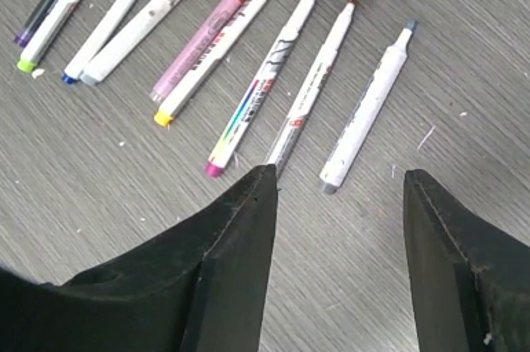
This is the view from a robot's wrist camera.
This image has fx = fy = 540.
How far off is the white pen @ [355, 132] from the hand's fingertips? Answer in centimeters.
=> 16.1 centimeters.
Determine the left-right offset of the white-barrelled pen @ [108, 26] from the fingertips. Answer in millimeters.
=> Left by 150 millimeters.
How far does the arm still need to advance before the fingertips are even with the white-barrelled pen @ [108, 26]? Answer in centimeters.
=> 18.1 centimeters.
